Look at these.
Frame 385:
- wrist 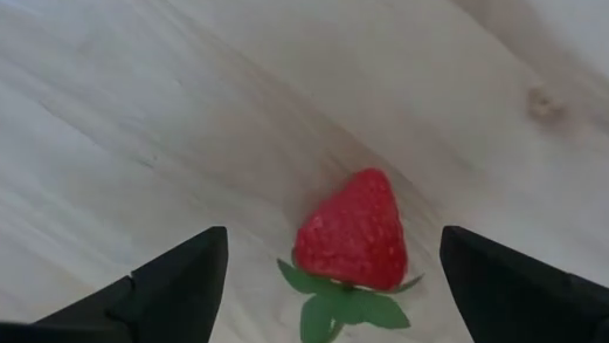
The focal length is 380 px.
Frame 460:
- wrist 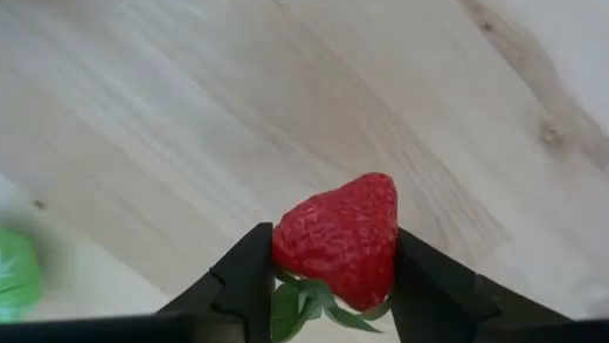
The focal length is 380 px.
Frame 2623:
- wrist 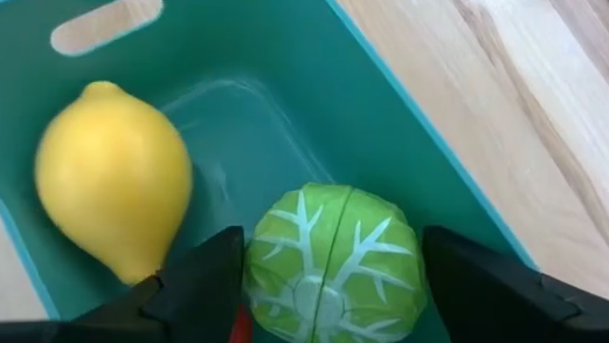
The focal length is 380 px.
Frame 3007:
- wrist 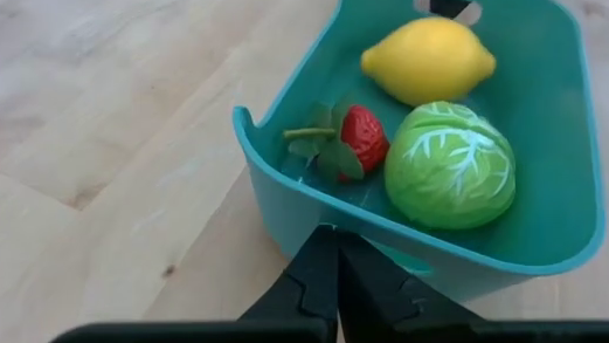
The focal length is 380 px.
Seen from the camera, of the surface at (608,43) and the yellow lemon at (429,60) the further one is the surface at (608,43).
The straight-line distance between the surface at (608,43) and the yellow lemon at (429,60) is 0.205 m.
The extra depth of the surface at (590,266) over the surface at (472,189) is 0.031 m.
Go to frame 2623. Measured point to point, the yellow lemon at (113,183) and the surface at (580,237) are 0.172 m apart.
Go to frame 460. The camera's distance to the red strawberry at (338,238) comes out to 0.084 m.
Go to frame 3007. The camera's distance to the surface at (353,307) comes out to 0.083 m.
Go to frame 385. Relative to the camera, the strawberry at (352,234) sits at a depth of 0.098 m.
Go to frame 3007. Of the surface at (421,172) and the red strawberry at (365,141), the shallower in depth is the surface at (421,172).
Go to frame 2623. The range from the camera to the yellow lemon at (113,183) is 0.099 m.
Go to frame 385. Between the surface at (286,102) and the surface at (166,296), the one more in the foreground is the surface at (166,296).
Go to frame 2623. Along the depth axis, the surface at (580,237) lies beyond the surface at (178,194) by 0.042 m.
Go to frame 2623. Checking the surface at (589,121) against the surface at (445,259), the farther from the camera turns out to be the surface at (589,121).
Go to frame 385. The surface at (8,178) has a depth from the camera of 0.118 m.
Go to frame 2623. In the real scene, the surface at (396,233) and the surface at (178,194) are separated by 0.063 m, point to point.
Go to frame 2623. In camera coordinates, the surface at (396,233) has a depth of 0.100 m.
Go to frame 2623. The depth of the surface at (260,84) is 0.154 m.
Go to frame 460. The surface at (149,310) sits 0.190 m from the camera.
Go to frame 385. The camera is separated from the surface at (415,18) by 0.105 m.
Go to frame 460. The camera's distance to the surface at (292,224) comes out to 0.089 m.
